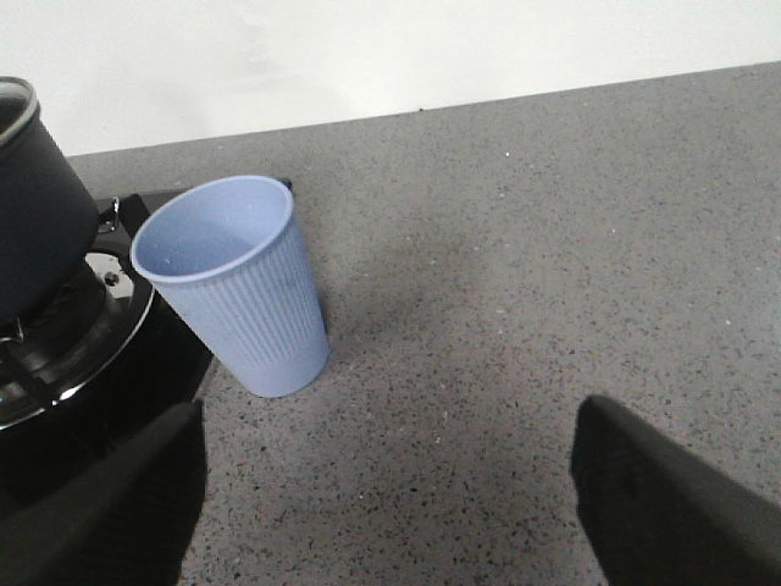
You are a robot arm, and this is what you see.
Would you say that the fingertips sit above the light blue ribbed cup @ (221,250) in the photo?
No.
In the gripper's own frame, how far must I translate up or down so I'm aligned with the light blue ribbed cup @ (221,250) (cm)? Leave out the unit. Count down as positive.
3.2
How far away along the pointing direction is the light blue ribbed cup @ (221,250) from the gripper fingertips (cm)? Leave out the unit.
22.6
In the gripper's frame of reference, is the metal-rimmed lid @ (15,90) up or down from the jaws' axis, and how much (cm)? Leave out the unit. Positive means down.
-5.0
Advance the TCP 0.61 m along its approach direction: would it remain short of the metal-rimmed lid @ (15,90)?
No.
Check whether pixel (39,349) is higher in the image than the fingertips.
Yes.
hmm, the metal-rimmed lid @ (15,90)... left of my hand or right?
left
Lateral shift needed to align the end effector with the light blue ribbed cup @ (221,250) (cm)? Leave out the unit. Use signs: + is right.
-9.6
